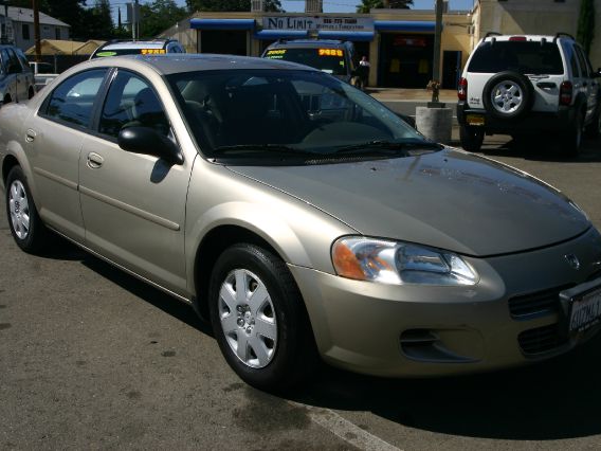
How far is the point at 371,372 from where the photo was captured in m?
3.22

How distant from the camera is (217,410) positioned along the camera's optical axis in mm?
3459

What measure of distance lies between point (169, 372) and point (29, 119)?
8.88ft

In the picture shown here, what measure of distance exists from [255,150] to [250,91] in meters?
0.58

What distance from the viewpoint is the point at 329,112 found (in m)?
4.64

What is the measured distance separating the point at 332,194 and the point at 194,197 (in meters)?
0.78

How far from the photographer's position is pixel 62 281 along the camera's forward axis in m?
5.35

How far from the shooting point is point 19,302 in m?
4.92

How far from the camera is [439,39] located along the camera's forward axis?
1387 cm

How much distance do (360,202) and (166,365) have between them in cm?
140

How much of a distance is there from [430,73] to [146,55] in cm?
3785

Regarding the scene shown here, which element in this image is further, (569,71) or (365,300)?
(569,71)

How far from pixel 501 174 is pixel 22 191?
142 inches

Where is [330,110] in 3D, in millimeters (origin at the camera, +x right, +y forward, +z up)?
(189, 4663, 720)

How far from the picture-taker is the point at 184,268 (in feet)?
13.0

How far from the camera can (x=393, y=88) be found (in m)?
41.1

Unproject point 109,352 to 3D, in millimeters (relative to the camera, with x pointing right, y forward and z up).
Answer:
(-1054, 4112, -698)

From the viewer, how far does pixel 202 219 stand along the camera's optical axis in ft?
12.3

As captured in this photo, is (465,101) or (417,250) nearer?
(417,250)

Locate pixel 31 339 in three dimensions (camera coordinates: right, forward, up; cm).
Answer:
(-155, 429, -65)

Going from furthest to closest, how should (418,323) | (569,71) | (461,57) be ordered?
(461,57)
(569,71)
(418,323)

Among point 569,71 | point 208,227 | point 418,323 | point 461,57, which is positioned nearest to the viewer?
point 418,323

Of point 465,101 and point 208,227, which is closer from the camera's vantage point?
point 208,227
